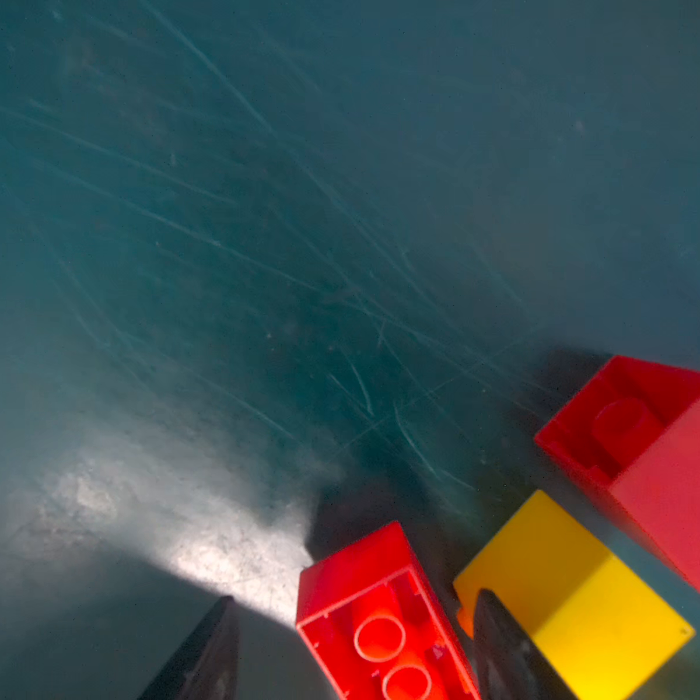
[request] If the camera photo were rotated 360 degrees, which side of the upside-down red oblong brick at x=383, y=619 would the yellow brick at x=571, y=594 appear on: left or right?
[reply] right
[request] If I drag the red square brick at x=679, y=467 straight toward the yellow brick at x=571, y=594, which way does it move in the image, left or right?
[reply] left
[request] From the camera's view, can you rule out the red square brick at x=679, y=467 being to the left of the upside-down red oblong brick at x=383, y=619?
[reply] yes
